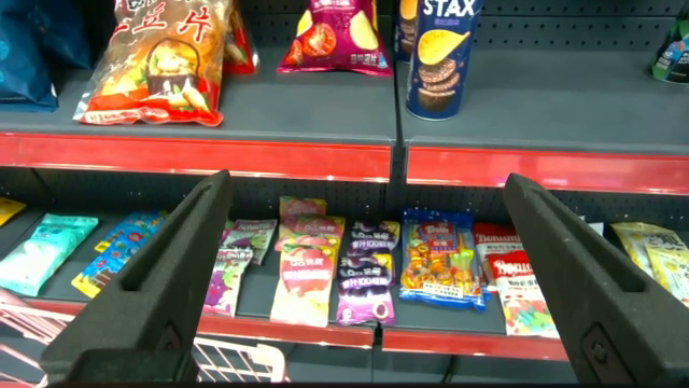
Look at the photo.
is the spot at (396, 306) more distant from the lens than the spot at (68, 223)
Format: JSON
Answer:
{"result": false}
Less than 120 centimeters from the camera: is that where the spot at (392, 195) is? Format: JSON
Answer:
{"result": true}
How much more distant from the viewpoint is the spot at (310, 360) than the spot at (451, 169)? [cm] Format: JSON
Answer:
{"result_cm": 41.3}
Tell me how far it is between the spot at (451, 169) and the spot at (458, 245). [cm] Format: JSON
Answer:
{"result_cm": 41.3}
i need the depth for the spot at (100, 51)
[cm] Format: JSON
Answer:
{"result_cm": 59.9}
